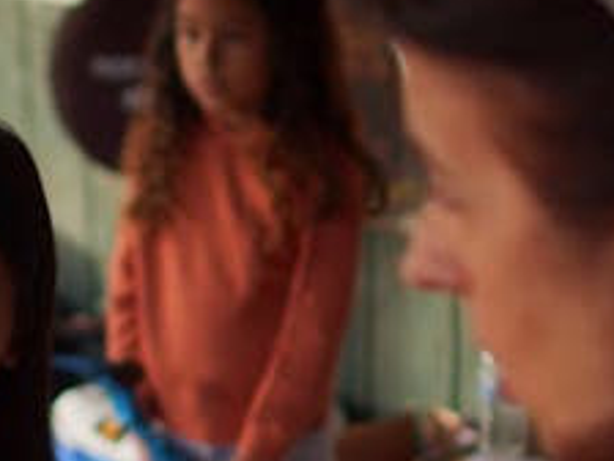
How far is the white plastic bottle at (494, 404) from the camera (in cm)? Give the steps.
Edges: (489, 353), (494, 451)
True span ≈ 16.5 cm
Apparent span = √((494 − 489)² + (451 − 353)²) = 98 px
Focal length ≈ 1670 px
Distance = focal length × true span ÷ apparent span = 1670 × 16.5 ÷ 98 = 281.2 cm
